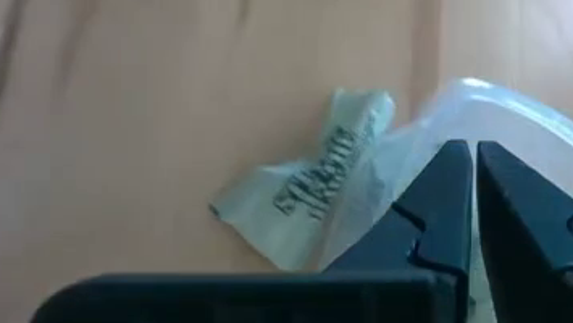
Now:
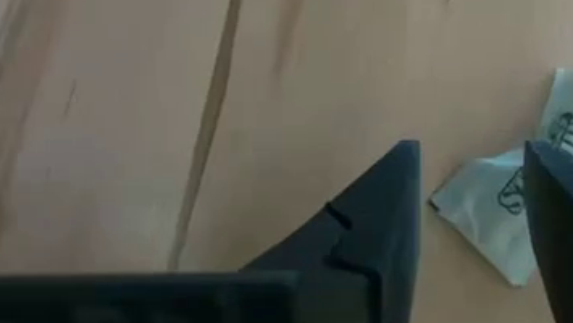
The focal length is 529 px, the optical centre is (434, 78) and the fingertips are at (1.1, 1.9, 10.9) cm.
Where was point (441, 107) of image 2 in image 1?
[226, 122]
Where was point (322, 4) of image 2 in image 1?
[110, 23]
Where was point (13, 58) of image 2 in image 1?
out of view
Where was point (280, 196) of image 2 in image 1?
[56, 203]
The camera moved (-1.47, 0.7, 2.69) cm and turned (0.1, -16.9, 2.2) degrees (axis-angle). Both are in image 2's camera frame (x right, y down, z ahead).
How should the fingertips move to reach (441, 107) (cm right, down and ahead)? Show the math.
Same point in image 1: (226, 122)
Lens distortion: small
Corrected for the turn = (226, 122) rotated by (-0.1, 16.9, -2.2) degrees = (393, 125)
Parallax in x = 393 - 441 = -48 px
Pixels from centre = 393 - 434 = -41 px
Depth = (focal length · move right - pixels from centre · move ahead) / parallax = (529 · (-1.47) - (-41) · 2.69) / (-48) = (-777.63 - (-110.29)) / (-48) = -667.34 / (-48) = 13.9 cm
Right of the camera = (x - centre x) · depth / focal length = (441 - 434) · 13.9 / 529 = 0.2 cm
Down from the camera = (y - centre y) · depth / focal length = (107 - 78) · 13.9 / 529 = 0.8 cm
From the fingertips = (right, down, depth) - fingertips = (0.2, 0.8, 13.9) - (1.1, 1.9, 10.9) = (-0.9, -1.1, 3.0) cm
Is that point where the fingertips would close? no
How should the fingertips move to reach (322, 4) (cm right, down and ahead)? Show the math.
Same point in image 1: (110, 23)
Lens distortion: small
Corrected for the turn = (110, 23) rotated by (-0.1, 16.9, -2.2) degrees = (295, 39)
Parallax in y = 39 - 4 = 35 px
Pixels from centre = 39 - 78 = -39 px
Depth = (focal length · move down - pixels from centre · move ahead) / parallax = (529 · 0.7 - (-39) · 2.69) / 35 = (370.3 - (-104.91)) / 35 = 475.21 / 35 = 13.6 cm
Right of the camera = (x - centre x) · depth / focal length = (322 - 434) · 13.6 / 529 = -2.9 cm
Down from the camera = (y - centre y) · depth / focal length = (4 - 78) · 13.6 / 529 = -1.9 cm
From the fingertips = (right, down, depth) - fingertips = (-2.9, -1.9, 13.6) - (1.1, 1.9, 10.9) = (-4.0, -3.8, 2.7) cm
Is that point where the fingertips would close? no
